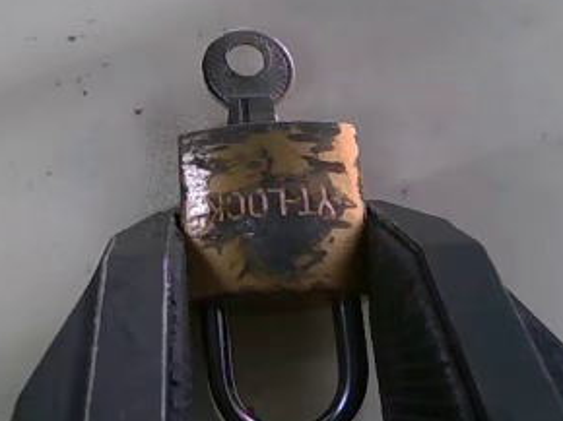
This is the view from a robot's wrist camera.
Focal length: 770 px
The estimated width of the small gold-yellow brass padlock near column 274, row 208 is 0.022 meters.
